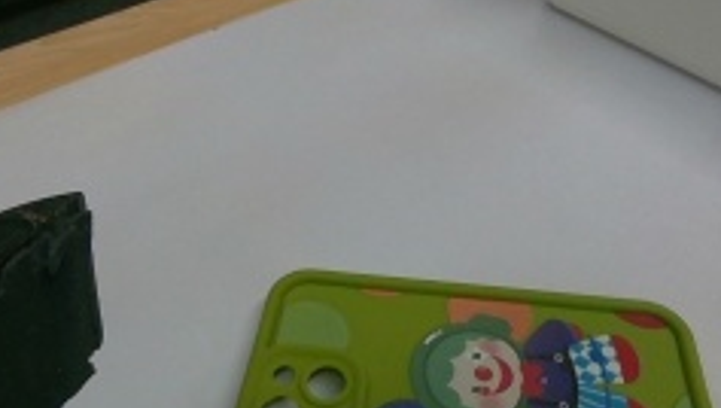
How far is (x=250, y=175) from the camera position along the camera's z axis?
0.307 meters

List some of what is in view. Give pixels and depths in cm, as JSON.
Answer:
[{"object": "green phone case", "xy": [485, 391], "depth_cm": 21.6}]

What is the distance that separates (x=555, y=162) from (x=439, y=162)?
2.15 inches

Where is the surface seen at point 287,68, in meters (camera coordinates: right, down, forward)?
(-0.041, -0.076, 0.372)

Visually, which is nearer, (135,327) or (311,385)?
(311,385)

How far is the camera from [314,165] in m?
0.312

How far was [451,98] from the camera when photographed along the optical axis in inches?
13.80

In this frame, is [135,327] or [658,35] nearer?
[135,327]

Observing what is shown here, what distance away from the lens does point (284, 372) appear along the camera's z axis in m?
0.223

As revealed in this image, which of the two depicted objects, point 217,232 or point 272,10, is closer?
point 217,232

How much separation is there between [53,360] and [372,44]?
13.34 inches

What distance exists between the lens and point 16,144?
323 mm

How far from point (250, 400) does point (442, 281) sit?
0.267 ft

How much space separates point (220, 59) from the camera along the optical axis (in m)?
0.379

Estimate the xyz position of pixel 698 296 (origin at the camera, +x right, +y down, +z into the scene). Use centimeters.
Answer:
(13.1, 3.6, 25.6)

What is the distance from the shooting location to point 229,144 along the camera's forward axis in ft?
1.059

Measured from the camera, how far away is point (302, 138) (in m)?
0.327

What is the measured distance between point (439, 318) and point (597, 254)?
0.265 feet
